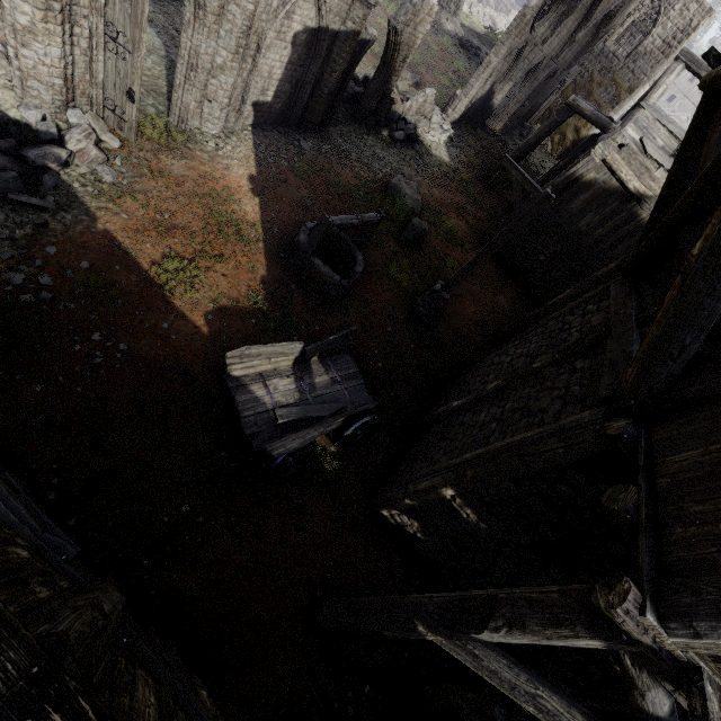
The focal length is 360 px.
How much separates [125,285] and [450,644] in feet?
26.7

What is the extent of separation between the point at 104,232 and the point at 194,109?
16.2 ft

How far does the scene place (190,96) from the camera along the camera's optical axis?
951 centimetres

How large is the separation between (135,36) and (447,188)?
41.1ft

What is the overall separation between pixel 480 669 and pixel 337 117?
17.2 metres

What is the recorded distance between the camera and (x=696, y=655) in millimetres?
2490

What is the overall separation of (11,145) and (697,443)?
39.0ft

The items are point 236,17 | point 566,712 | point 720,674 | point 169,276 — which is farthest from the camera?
point 236,17

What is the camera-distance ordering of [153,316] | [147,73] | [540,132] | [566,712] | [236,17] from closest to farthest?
[566,712], [153,316], [236,17], [147,73], [540,132]

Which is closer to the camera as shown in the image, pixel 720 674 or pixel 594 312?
pixel 720 674

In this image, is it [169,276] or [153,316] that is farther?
[169,276]

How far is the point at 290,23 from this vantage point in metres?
9.85

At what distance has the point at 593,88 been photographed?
91.4ft

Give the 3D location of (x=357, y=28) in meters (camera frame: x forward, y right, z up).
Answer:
(10.95, -0.09, 10.07)

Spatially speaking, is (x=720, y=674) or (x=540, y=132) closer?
(x=720, y=674)

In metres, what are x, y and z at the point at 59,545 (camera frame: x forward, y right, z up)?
(3.67, -3.07, -1.89)

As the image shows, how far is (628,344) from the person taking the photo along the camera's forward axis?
5.21 m

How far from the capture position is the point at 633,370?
4.07 meters

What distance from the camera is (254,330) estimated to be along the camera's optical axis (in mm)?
8328

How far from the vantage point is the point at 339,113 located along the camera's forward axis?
15.0 metres

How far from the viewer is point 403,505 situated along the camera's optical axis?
7.00 meters

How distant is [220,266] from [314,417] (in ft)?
14.8

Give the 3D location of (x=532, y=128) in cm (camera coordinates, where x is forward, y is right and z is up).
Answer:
(2972, 1416, 1909)
